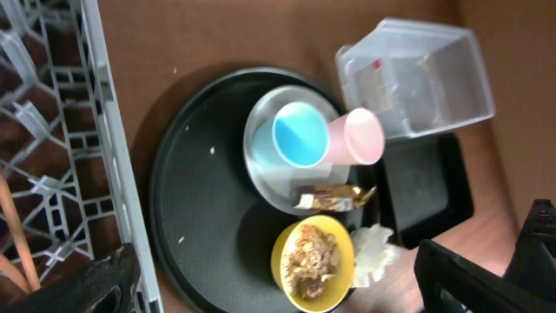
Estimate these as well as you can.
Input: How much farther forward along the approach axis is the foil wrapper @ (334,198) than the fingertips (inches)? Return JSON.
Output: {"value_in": 10.7}
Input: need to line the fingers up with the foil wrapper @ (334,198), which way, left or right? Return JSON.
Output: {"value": "right"}
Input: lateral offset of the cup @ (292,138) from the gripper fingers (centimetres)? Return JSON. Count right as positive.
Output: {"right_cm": 1.8}
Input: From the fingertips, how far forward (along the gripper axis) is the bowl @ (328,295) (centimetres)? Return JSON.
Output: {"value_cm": 18.4}
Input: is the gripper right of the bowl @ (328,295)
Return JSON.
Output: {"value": false}
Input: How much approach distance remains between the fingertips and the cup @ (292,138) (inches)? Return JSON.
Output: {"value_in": 10.7}
